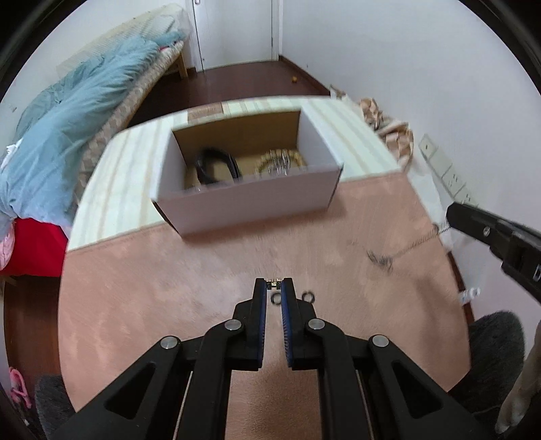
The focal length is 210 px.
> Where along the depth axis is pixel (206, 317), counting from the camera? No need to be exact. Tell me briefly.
Pixel (206, 317) sits 18 cm from the camera.
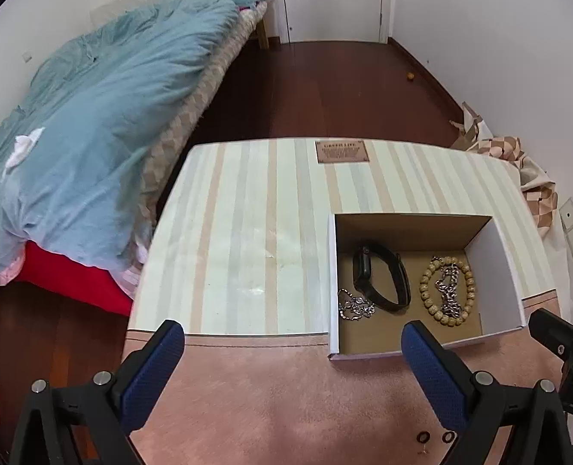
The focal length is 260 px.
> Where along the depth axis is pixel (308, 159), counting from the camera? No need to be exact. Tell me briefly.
Pixel (308, 159) sits 37 cm from the camera.
